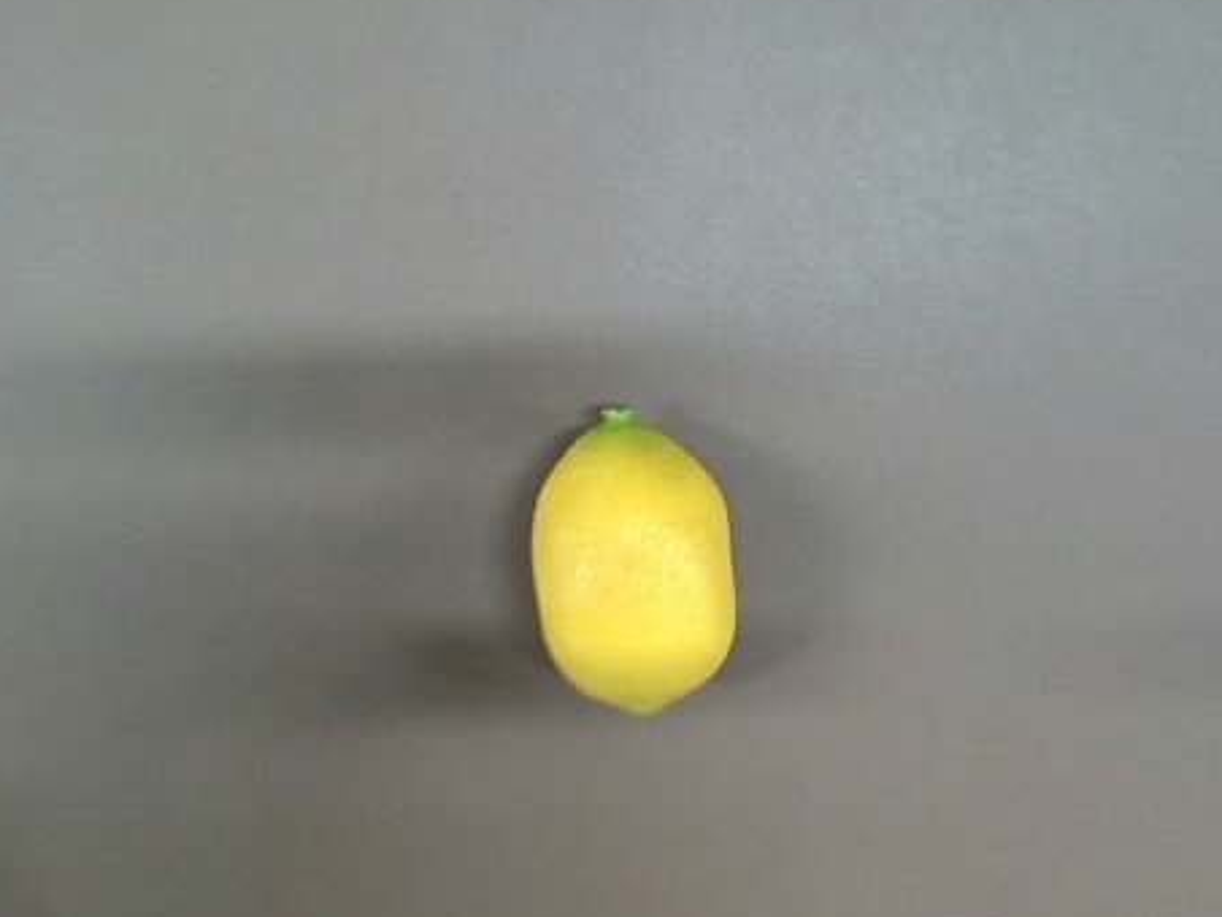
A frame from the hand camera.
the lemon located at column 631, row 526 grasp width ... 5.7 centimetres
